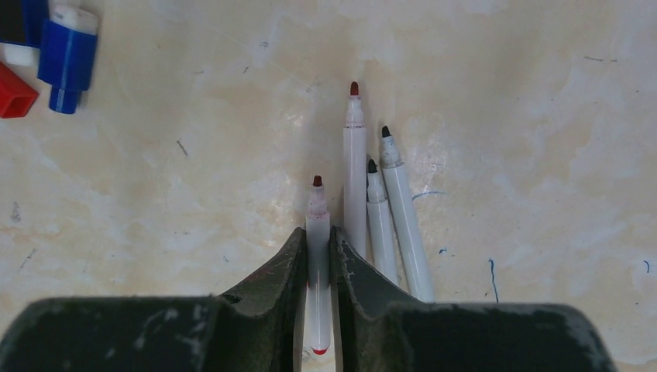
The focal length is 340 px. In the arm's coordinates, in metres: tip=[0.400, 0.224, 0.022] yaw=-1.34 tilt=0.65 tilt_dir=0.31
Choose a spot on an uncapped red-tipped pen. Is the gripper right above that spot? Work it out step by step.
Uncapped red-tipped pen: at (318, 209)
Where the gripper would land: (320, 232)
Error right in the picture ≈ 0.000 m
Error up in the picture ≈ 0.014 m
Picture right, in the arm's axes = (cos(yaw), sin(yaw)) = (cos(-1.34), sin(-1.34)) = (0.229, -0.973)
Picture up, in the arm's axes = (-sin(yaw), cos(yaw)) = (0.973, 0.229)
Move = error right * picture right + error up * picture up = 0.000 * (0.229, -0.973) + 0.014 * (0.973, 0.229) = (0.014, 0.003) m
New position = tip + move = (0.400, 0.224) + (0.014, 0.003) = (0.414, 0.227) m
Length of the move = sqrt(0.014^2 + 0.003^2) = 0.014 m
Lined up (within 0.02 m)? 0.014 < 0.02, so yes
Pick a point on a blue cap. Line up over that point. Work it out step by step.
Blue cap: at (68, 54)
Where the gripper would land: (320, 232)
Error right in the picture ≈ -0.093 m
Error up in the picture ≈ 0.073 m
Picture right, in the arm's axes = (cos(yaw), sin(yaw)) = (cos(-1.34), sin(-1.34)) = (0.229, -0.973)
Picture up, in the arm's axes = (-sin(yaw), cos(yaw)) = (0.973, 0.229)
Move = error right * picture right + error up * picture up = -0.093 * (0.229, -0.973) + 0.073 * (0.973, 0.229) = (0.050, 0.107) m
New position = tip + move = (0.400, 0.224) + (0.050, 0.107) = (0.450, 0.331) m
Length of the move = sqrt(0.050^2 + 0.107^2) = 0.118 m
Lined up to begin with (within 0.02 m)? 0.118 >= 0.02, so no
